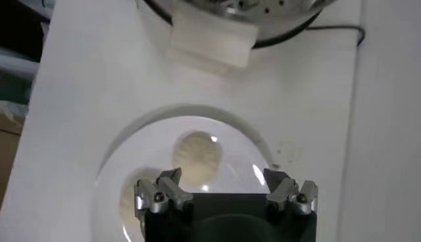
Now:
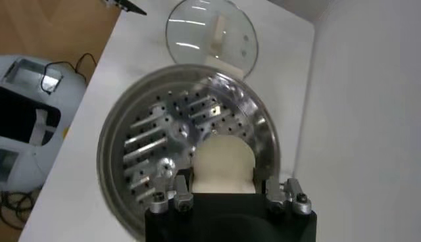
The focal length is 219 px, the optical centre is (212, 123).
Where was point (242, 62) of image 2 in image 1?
out of view
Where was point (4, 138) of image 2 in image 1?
[17, 57]
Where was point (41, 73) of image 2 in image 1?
out of view
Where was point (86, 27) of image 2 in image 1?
out of view
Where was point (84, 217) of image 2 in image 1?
[103, 72]
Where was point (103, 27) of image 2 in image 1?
out of view
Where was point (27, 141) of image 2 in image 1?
[41, 60]
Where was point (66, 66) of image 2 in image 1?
out of view
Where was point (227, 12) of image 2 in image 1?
out of view
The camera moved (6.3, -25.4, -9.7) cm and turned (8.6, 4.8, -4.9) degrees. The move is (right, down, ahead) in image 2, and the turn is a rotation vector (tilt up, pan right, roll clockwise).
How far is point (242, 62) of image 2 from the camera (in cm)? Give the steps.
Match in image 1: out of view, so can't triangulate
Depth ≈ 64.0 cm
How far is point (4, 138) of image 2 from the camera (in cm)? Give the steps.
Match in image 1: (17, 57)
Lens distortion: small
Without the rotation = (17, 57) rotated by (-8.6, -4.8, 4.9) degrees = (-4, 70)
Parallax in y = 70 - 138 = -68 px
Pixels from centre = 70 - 123 = -53 px
Depth = (focal length × move down - pixels from centre × move ahead) / parallax = (219 × (-25.4) - (-53) × (-9.7)) / (-68) = (-5562.6 - 514.1) / (-68) = -6076.7 / (-68) = 89.4 cm
